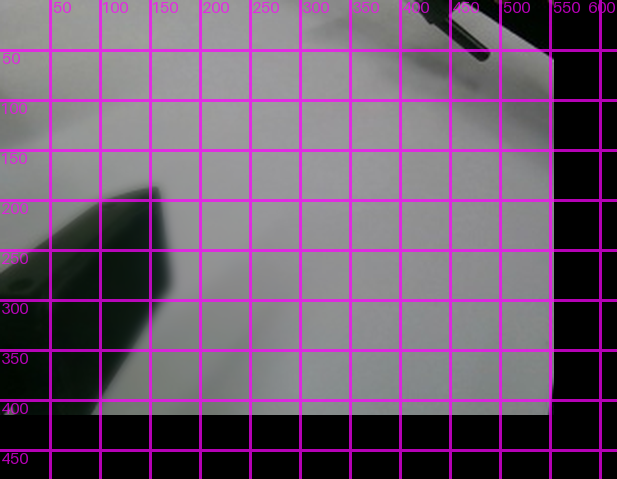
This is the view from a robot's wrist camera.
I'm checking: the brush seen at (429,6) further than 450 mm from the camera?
no
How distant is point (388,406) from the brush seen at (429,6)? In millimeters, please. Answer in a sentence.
As the crow flies, the brush seen at (429,6) to point (388,406) is 292 mm.
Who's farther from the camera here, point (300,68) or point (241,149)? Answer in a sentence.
Of point (300,68) and point (241,149), the one with the larger depth is point (300,68).
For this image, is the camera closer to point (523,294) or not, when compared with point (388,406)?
no
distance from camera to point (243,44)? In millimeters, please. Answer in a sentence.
The depth of point (243,44) is 302 mm.
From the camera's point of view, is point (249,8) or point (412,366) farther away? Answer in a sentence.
Between point (412,366) and point (249,8), the greater distance from the camera belongs to point (249,8).
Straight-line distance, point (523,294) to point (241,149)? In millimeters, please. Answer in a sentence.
The actual distance between point (523,294) and point (241,149) is close to 180 mm.
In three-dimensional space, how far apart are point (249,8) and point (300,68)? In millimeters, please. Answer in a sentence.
Point (249,8) and point (300,68) sit about 72 mm from each other.
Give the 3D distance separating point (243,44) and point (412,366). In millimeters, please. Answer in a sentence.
Point (243,44) and point (412,366) are 233 mm apart.
